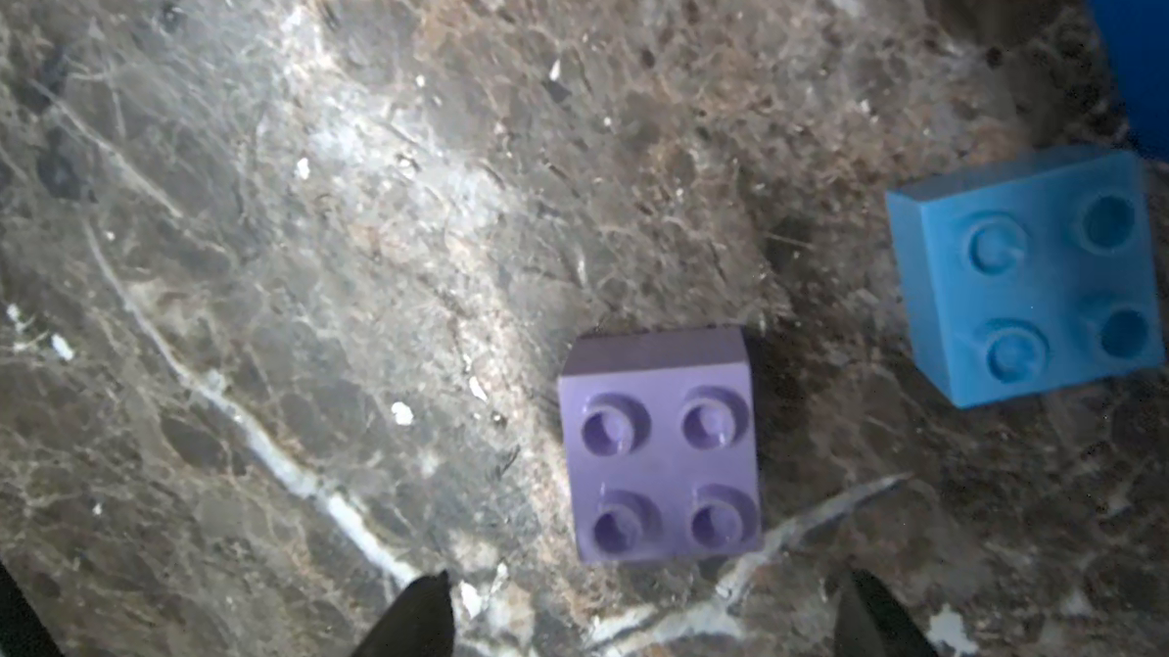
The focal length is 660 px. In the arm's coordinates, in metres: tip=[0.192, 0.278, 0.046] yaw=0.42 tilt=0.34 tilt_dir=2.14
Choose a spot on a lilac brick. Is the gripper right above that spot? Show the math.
Lilac brick: at (656, 393)
Where the gripper would land: (640, 548)
Offset right in the picture: about 0.002 m
Offset up in the picture: about 0.025 m
Picture right, in the arm's axes = (cos(yaw), sin(yaw)) = (cos(0.42), sin(0.42)) = (0.913, 0.408)
Picture up, in the arm's axes = (-sin(yaw), cos(yaw)) = (-0.408, 0.913)
Move = offset right * picture right + offset up * picture up = 0.002 * (0.913, 0.408) + 0.025 * (-0.408, 0.913) = (-0.008, 0.024) m
Goal = tip + move = (0.192, 0.278) + (-0.008, 0.024) = (0.184, 0.302) m
Length of the move = sqrt((-0.008)^2 + 0.024^2) = 0.025 m
Lined up (within 0.02 m)? 0.025 >= 0.02, so no
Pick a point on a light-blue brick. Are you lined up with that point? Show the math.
Light-blue brick: at (1022, 242)
Where the gripper would land: (640, 548)
Offset right in the picture: about 0.056 m
Offset up in the picture: about 0.049 m
Picture right, in the arm's axes = (cos(yaw), sin(yaw)) = (cos(0.42), sin(0.42)) = (0.913, 0.408)
Picture up, in the arm's axes = (-sin(yaw), cos(yaw)) = (-0.408, 0.913)
Move = offset right * picture right + offset up * picture up = 0.056 * (0.913, 0.408) + 0.049 * (-0.408, 0.913) = (0.031, 0.068) m
Goal = tip + move = (0.192, 0.278) + (0.031, 0.068) = (0.223, 0.346) m
Length of the move = sqrt(0.031^2 + 0.068^2) = 0.075 m
Lined up (within 0.02 m)? 0.075 >= 0.02, so no
